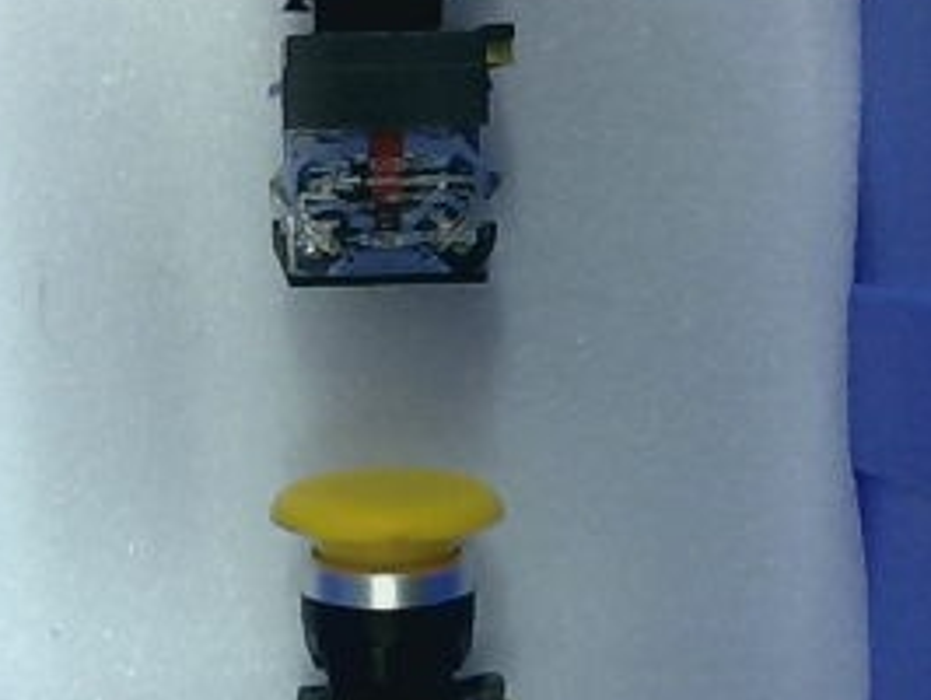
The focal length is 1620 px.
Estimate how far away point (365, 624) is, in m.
0.262
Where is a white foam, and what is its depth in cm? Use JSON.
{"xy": [124, 379], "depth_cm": 28.8}
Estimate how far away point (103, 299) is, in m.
0.286
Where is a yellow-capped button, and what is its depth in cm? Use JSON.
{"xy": [372, 519], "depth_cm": 26.2}
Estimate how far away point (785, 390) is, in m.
0.289
